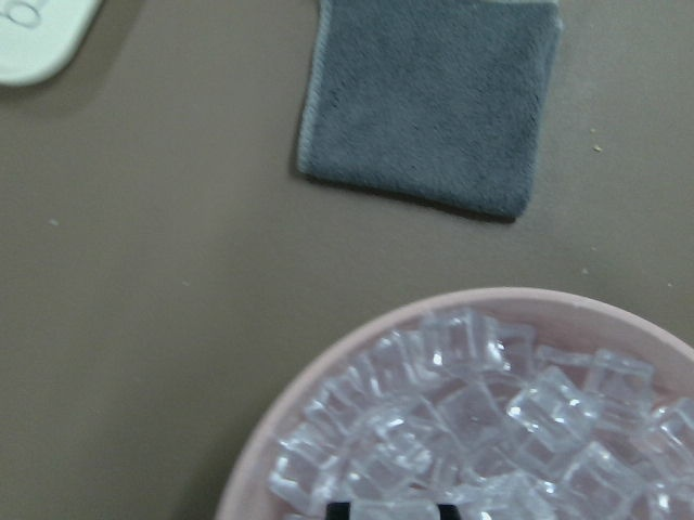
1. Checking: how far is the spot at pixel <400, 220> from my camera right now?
268 mm or so.
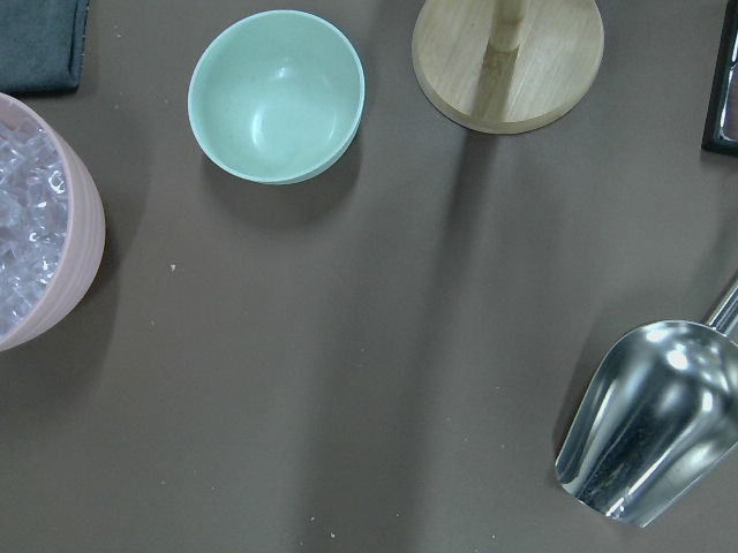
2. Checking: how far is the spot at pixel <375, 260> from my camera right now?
424 mm or so.
